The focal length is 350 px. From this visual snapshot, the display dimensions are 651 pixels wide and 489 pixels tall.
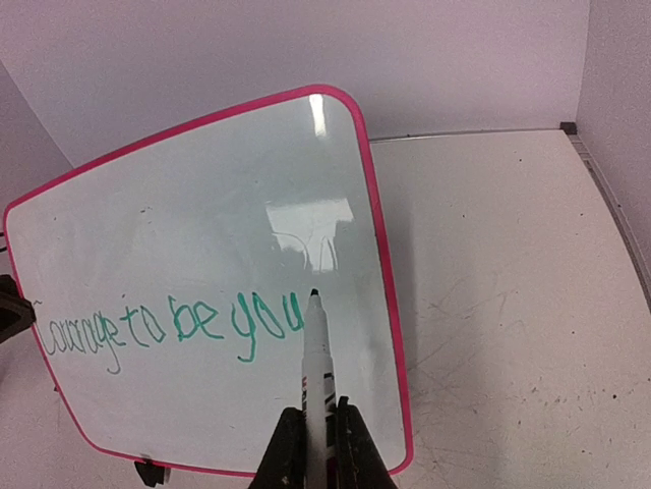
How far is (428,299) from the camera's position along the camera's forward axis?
353 mm

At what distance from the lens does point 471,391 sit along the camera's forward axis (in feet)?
0.913

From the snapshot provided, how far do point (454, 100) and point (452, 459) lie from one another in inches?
19.91

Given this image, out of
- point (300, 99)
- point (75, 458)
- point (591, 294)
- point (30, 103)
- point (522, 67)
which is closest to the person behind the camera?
point (300, 99)

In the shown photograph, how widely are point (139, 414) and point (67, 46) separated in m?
0.676

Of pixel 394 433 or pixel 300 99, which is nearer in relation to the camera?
pixel 300 99

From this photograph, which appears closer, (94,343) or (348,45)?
(94,343)

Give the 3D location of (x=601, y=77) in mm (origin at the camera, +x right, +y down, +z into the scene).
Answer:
(412, -244, 354)

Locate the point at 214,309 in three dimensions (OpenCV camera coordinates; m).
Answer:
(-0.069, 0.042, 0.223)

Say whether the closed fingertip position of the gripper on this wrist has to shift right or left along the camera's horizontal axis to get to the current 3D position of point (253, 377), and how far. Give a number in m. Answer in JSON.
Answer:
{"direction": "left", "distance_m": 0.047}

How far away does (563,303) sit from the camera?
298mm

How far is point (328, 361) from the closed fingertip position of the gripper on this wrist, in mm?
19

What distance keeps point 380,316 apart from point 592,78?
0.516 metres

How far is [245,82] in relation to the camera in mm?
545

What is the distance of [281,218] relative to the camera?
0.662ft

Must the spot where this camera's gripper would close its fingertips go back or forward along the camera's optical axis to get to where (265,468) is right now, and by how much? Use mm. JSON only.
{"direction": "back", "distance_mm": 31}

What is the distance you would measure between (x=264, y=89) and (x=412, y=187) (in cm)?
30.0

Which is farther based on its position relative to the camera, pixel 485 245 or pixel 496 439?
pixel 485 245

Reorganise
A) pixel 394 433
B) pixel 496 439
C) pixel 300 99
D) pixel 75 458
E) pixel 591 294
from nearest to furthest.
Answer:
pixel 300 99
pixel 394 433
pixel 496 439
pixel 591 294
pixel 75 458

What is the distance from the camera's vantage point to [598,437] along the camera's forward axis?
0.678 feet

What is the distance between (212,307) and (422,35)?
46.5 cm

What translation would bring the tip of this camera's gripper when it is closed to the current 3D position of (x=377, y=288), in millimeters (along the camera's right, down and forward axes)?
(32, -26, 107)

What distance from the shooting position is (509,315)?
312 mm

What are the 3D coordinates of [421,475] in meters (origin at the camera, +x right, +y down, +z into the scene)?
(0.087, 0.192, 0.244)

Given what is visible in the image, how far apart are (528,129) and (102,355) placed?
2.218ft

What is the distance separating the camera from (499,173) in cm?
43.7

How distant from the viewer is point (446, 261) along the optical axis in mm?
376
